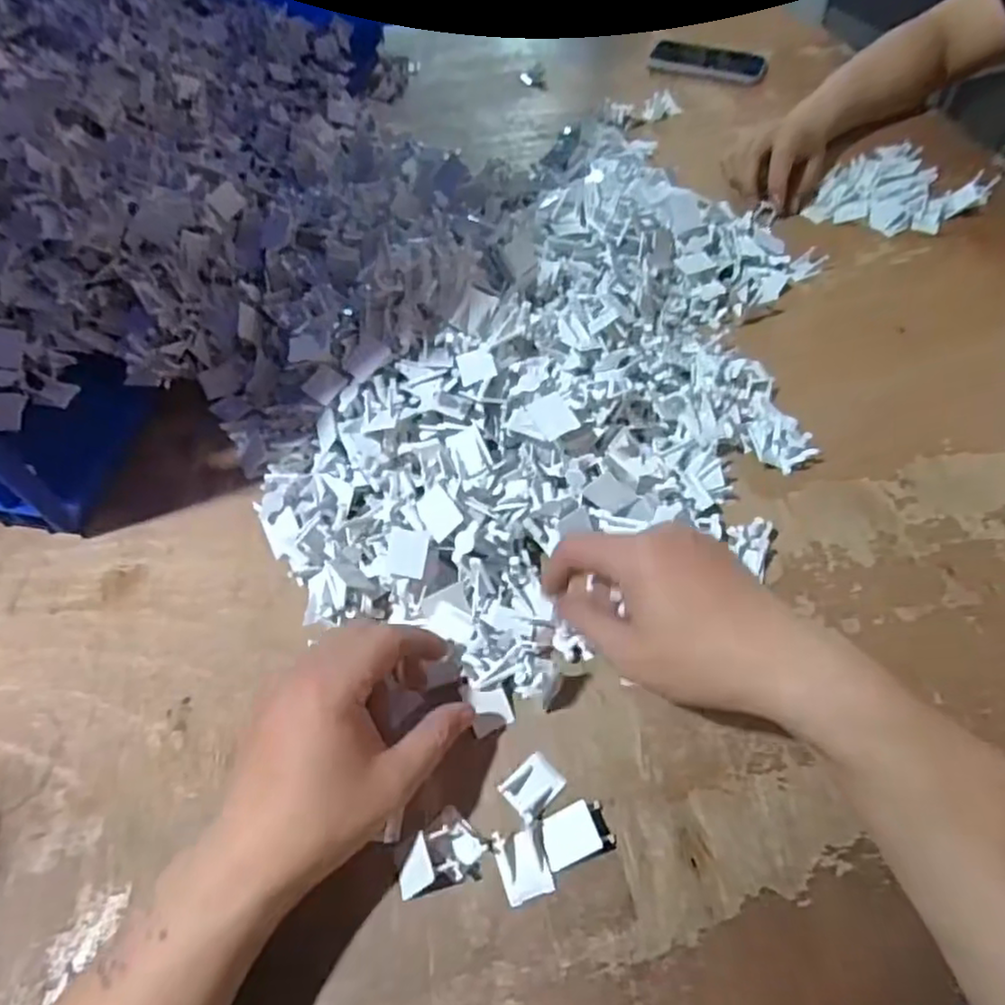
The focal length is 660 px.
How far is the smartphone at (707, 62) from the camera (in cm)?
86.0
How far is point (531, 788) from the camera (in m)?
0.349
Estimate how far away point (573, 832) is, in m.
0.329
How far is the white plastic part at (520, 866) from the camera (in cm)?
33.1
